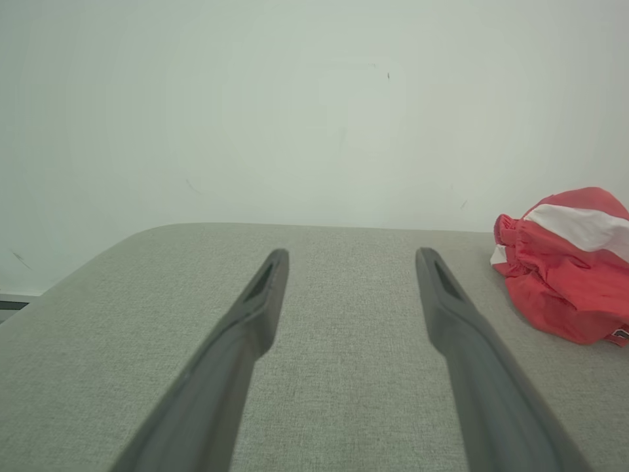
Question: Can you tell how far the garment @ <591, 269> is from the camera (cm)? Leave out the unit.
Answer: 25

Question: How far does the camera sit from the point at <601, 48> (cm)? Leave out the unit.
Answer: 52

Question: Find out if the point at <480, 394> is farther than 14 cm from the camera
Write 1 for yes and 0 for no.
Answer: 0

